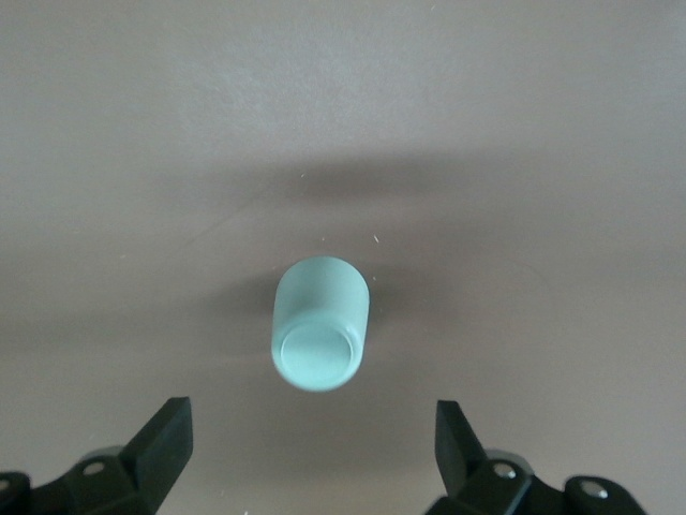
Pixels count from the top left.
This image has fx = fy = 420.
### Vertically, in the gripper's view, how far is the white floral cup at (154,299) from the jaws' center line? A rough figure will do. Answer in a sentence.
I can't tell, because I don't see any white floral cup.

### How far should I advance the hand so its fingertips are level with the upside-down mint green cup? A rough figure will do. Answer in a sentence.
In the pointing direction, the distance still to close between the jaws and the upside-down mint green cup is 9 cm.

